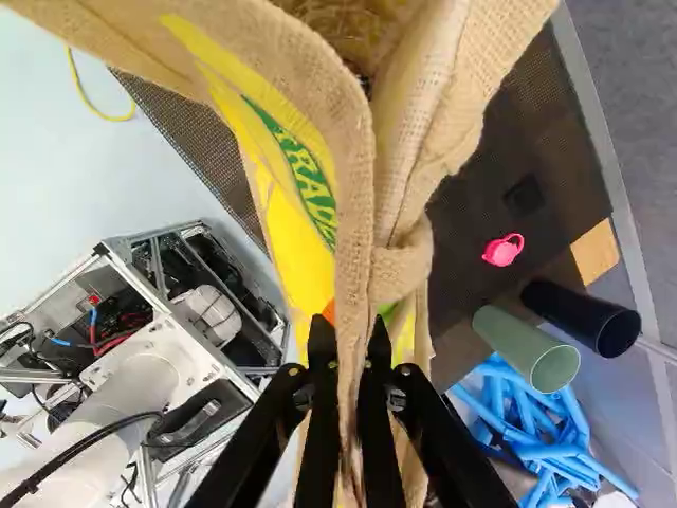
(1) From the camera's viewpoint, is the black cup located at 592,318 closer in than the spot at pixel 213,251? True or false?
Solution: true
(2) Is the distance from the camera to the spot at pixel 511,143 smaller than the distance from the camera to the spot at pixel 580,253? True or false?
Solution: true
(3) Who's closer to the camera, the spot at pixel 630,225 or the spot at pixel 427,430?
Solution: the spot at pixel 427,430
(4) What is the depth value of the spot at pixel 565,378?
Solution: around 410 millimeters
